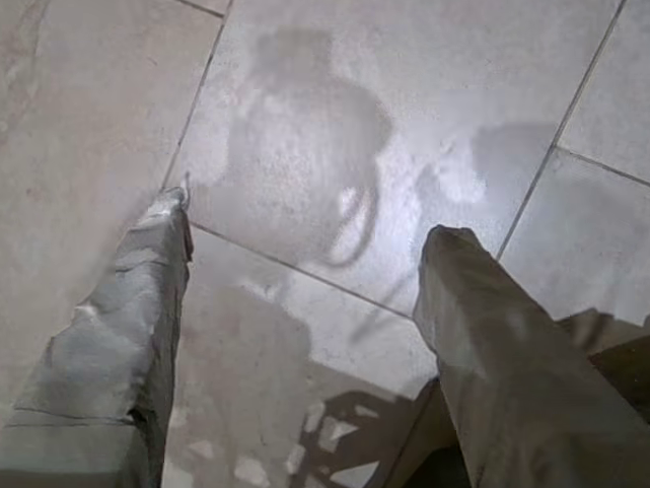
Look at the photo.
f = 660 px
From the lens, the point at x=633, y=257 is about 64.5 cm away.
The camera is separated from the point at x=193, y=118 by 66.0 cm.
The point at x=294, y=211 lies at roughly 66.4 cm from the camera.
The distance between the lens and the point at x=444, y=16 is 63.1 cm.
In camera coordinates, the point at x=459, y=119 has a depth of 64.1 cm.
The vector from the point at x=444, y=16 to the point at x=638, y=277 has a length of 30.2 cm.
